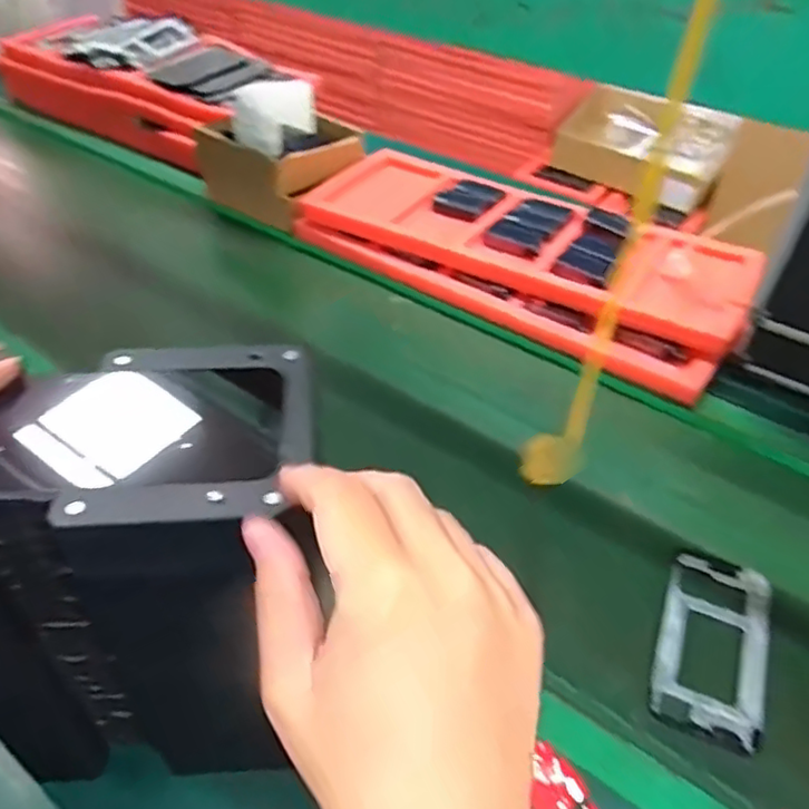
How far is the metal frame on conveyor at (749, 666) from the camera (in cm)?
53.5
